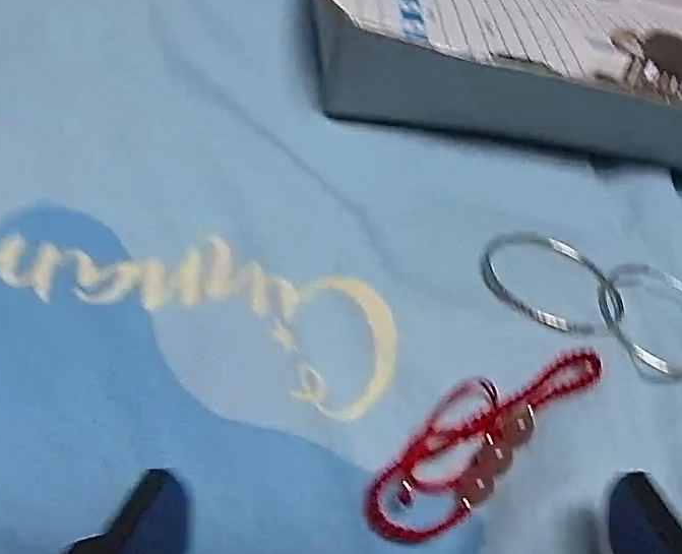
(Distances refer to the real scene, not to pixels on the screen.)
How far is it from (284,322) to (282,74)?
0.12 m

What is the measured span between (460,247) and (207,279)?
0.249 feet

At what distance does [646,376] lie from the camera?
0.16 meters

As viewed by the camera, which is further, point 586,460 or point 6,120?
point 6,120

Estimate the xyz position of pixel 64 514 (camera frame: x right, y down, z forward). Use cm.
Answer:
(-5.1, 4.2, 10.0)

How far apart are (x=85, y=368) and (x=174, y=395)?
21mm

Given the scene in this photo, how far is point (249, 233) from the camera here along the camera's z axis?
0.17 metres

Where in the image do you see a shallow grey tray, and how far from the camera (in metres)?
(510, 105), 0.212 metres

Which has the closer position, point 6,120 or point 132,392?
point 132,392

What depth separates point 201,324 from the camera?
0.488 feet

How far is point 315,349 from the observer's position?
151 millimetres

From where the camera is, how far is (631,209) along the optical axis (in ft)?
0.71

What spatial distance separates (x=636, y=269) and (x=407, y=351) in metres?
0.09

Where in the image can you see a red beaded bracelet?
(480,445)

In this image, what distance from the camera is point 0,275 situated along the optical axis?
14.0 cm

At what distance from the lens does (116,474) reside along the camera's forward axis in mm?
112

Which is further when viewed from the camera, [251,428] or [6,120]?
[6,120]

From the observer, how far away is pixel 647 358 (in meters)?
0.16

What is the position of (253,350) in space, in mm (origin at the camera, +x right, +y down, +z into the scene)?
(-21, 17, 147)
